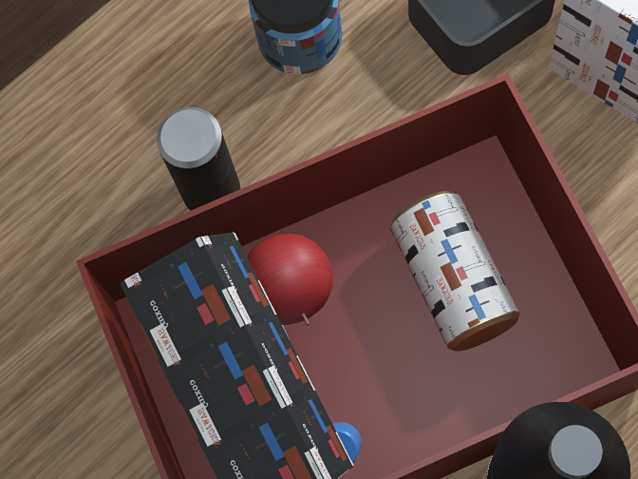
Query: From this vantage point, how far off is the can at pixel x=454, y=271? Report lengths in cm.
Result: 107cm.
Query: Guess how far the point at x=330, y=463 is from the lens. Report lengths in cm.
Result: 97cm.
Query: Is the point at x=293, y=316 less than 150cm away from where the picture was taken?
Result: Yes.
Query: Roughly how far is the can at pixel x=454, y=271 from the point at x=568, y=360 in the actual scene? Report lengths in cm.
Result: 13cm.
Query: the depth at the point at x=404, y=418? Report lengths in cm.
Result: 110cm.
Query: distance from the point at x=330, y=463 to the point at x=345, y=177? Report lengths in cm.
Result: 26cm.
